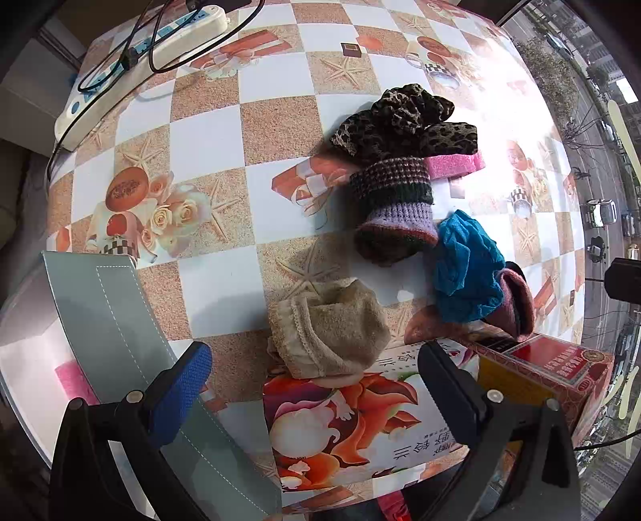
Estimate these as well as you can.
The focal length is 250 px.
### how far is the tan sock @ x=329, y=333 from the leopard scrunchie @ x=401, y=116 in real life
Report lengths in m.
About 0.157 meters.

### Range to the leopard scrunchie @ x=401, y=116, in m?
About 0.144 meters.

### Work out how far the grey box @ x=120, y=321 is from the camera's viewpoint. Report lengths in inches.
About 4.9 inches.

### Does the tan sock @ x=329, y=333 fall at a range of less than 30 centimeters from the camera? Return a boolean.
True

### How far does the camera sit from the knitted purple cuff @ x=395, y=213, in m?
About 0.145 meters.

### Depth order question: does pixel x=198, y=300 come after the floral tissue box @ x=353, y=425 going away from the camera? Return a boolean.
True

